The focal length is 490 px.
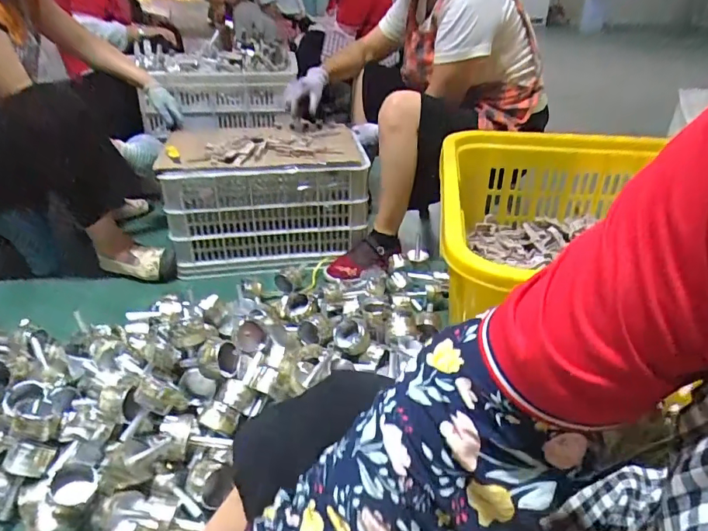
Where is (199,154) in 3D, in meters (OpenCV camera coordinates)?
(-0.363, -0.261, 1.165)

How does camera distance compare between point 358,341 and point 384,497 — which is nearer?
point 384,497

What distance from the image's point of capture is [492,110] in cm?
122.5

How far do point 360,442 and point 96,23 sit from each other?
1847mm

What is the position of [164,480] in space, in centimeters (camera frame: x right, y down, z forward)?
(-28.0, 31.9, 73.1)

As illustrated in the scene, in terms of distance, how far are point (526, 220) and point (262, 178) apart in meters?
0.61

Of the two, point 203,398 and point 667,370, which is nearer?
point 667,370

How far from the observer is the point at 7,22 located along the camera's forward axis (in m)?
1.04

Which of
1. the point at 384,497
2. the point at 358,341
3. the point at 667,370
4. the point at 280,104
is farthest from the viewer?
the point at 280,104

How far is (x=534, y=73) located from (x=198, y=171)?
852 mm

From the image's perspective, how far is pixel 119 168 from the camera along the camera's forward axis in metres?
1.40

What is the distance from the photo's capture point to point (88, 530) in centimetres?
69.7

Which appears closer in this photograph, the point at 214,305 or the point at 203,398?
the point at 203,398

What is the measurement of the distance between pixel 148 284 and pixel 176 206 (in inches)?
8.68

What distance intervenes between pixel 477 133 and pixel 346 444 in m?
0.87

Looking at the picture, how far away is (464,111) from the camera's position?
1.22m

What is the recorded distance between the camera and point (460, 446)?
0.27 meters

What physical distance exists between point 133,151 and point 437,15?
0.84 meters

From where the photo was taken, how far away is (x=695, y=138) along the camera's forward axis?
0.21 meters

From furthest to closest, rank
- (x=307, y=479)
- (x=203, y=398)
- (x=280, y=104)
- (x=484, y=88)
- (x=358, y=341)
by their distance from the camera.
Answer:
(x=280, y=104) > (x=484, y=88) > (x=358, y=341) > (x=203, y=398) > (x=307, y=479)

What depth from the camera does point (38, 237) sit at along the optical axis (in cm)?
127.5

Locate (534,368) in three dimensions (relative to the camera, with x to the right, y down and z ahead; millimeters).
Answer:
(89, 51, 245)

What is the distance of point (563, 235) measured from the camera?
1.06m
